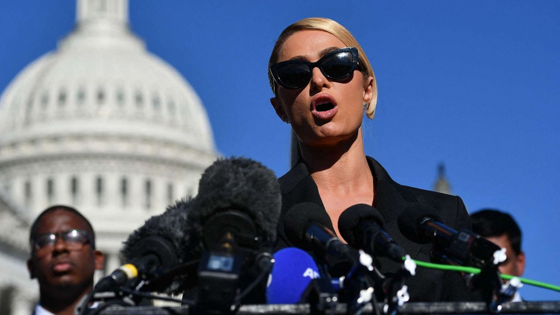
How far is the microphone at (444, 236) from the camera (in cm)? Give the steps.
Opposite edges: (401, 211), (498, 266)
Actual span across the line of sight: about 33.2 cm
Span in the image = sqrt((498 - 401)^2 + (266 - 211)^2) = 112 px
Focal length: about 1310 px
Distance = focal length * actual span / span in the image = 1310 * 33.2 / 112 = 388.3 cm
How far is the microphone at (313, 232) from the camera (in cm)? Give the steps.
Opposite edges: (298, 203), (336, 263)
Actual span across the line of sight: about 22.5 cm
Span in the image = sqrt((336 - 298)^2 + (263 - 203)^2) = 71 px
Distance = focal length * actual span / span in the image = 1310 * 22.5 / 71 = 415.1 cm
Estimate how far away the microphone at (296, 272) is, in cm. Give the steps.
Opposite edges: (292, 247), (292, 304)
Actual span across the line of sight: about 17.6 cm
Span in the image = 304 - 247 = 57 px
Distance = focal length * actual span / span in the image = 1310 * 17.6 / 57 = 404.5 cm
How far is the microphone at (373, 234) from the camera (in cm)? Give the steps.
Opposite edges: (359, 204), (396, 262)
Actual span across the line of sight: about 21.6 cm
Span in the image = sqrt((396 - 359)^2 + (262 - 204)^2) = 69 px
Distance = focal length * actual span / span in the image = 1310 * 21.6 / 69 = 410.1 cm
